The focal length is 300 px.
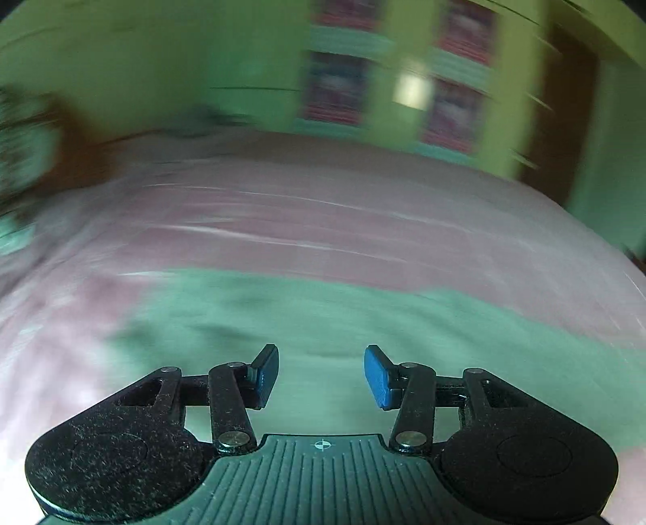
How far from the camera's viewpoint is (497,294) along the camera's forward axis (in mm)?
391

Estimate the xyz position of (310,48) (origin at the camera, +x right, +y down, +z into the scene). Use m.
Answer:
(-0.062, -1.429, 1.460)

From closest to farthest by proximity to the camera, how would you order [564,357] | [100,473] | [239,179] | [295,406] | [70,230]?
1. [100,473]
2. [295,406]
3. [564,357]
4. [70,230]
5. [239,179]

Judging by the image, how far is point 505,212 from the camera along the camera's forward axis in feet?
2.38

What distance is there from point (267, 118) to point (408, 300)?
179.7cm

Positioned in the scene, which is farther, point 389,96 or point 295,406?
point 389,96

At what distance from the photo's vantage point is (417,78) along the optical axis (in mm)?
1553

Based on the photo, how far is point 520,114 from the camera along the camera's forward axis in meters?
1.61

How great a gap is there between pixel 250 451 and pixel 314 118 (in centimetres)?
198.8

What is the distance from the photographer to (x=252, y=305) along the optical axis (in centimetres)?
30.9

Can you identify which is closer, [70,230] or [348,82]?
[70,230]

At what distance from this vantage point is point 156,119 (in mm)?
1047

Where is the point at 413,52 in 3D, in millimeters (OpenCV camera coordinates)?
(583, -1443, 1446)

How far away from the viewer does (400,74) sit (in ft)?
5.08

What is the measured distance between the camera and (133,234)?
0.41m

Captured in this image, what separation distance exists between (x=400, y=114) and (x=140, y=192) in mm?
1726

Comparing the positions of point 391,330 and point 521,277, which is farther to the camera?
point 521,277

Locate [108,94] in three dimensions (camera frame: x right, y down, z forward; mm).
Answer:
(-730, -643, 698)

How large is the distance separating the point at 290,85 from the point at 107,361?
1.90m

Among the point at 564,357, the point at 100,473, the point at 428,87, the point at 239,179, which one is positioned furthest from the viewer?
the point at 428,87

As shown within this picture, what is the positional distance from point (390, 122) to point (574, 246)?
1.47 m

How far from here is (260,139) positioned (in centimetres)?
101.8

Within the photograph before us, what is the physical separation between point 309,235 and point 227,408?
0.39 metres
